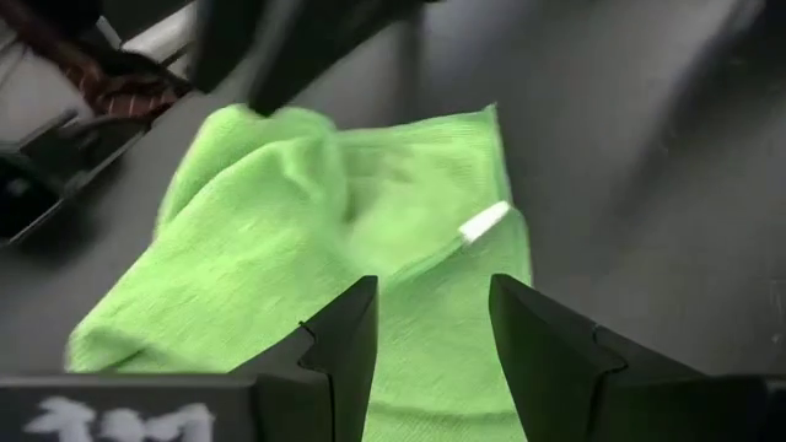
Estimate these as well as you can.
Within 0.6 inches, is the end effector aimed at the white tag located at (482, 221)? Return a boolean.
False
